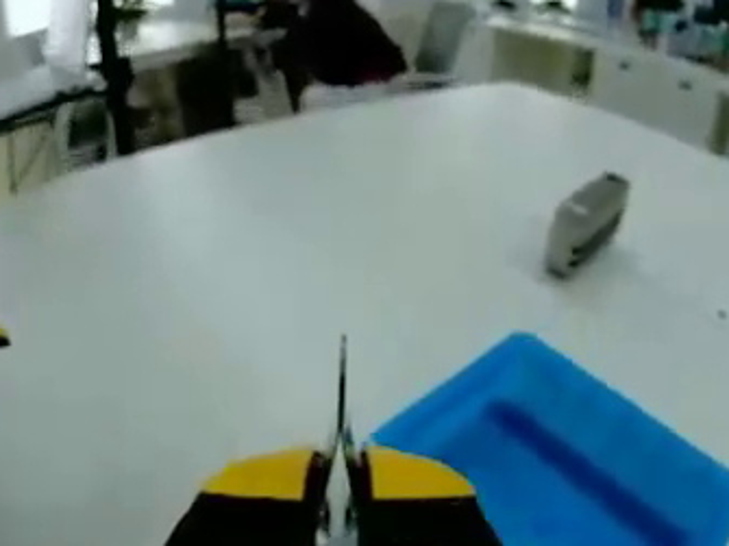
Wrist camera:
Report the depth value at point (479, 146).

approximately 64.9 centimeters

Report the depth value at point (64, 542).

approximately 17.8 centimeters

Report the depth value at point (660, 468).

approximately 19.7 centimeters

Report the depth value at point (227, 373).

approximately 29.5 centimeters

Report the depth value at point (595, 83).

approximately 223.6 centimeters

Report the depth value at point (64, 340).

approximately 30.1 centimeters

